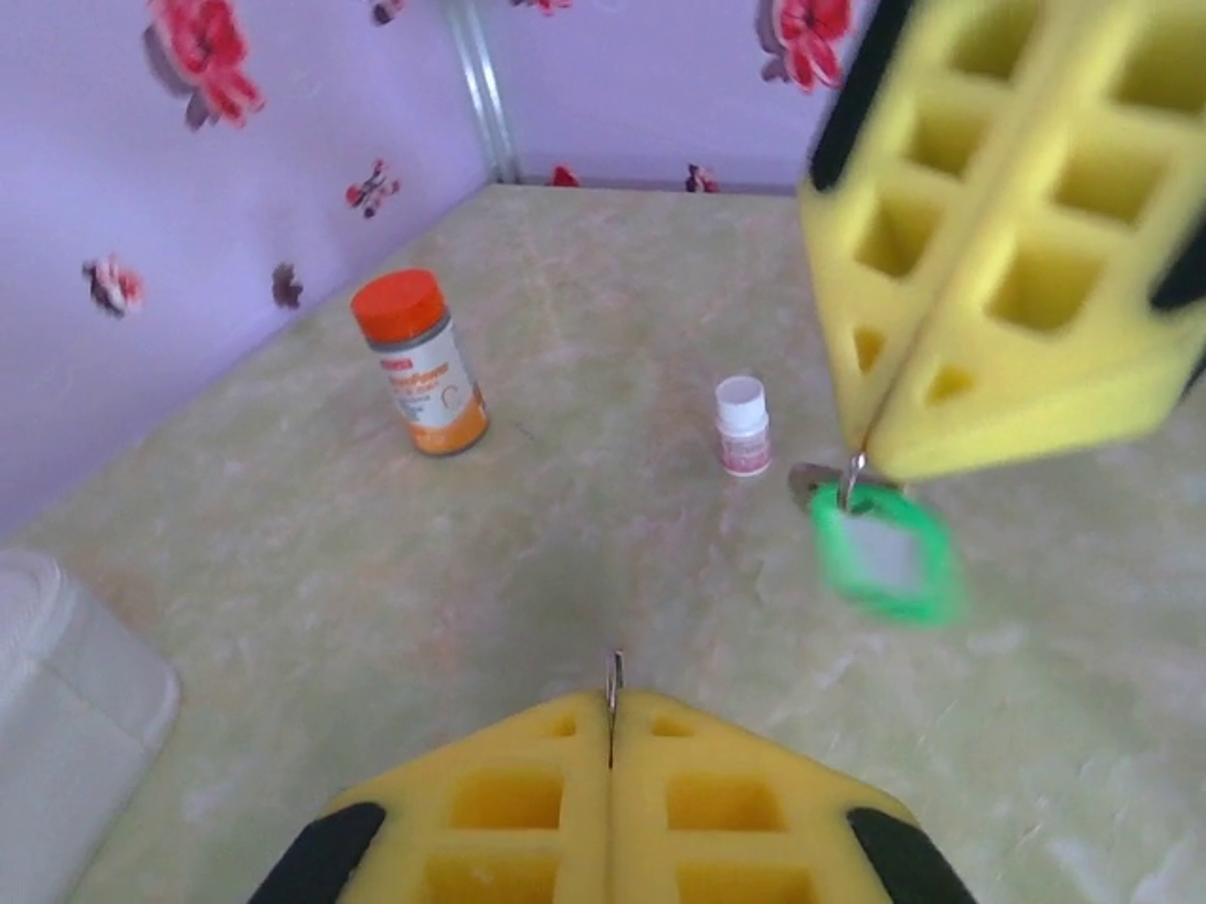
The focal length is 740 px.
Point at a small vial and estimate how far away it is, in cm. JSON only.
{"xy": [743, 422], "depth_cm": 39.0}
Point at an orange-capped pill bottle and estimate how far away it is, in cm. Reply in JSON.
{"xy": [404, 319], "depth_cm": 41.4}
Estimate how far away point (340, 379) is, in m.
0.579
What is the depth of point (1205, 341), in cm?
7.6
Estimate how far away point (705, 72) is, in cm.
69.9
